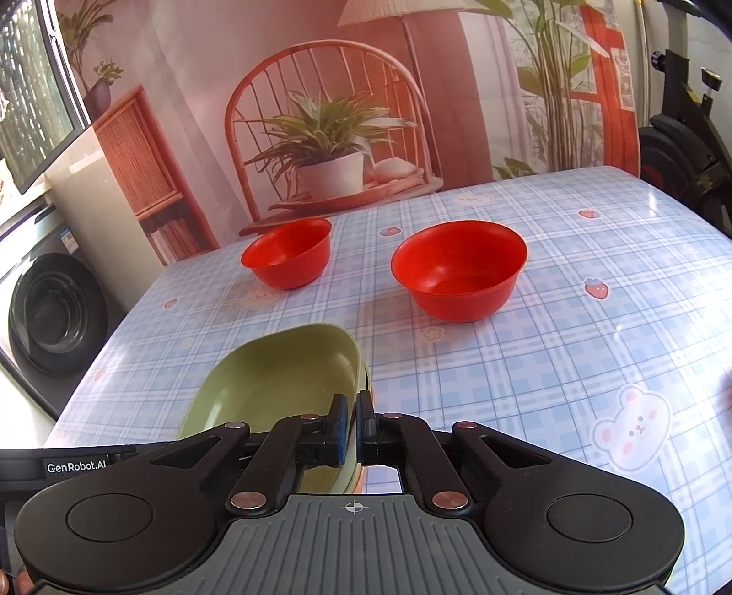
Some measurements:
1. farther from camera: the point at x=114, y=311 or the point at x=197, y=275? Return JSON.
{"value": "point at x=114, y=311"}
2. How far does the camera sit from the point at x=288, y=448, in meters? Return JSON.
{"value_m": 0.077}
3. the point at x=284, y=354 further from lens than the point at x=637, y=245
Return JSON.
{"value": false}
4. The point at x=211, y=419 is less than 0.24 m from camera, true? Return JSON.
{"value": true}
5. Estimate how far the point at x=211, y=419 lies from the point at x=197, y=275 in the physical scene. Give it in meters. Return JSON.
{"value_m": 0.436}
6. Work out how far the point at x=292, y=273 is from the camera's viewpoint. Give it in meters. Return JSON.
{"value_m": 0.381}
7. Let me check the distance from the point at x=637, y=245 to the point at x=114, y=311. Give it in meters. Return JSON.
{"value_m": 1.753}
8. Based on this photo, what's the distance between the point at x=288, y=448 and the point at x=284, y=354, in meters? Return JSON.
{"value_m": 0.130}
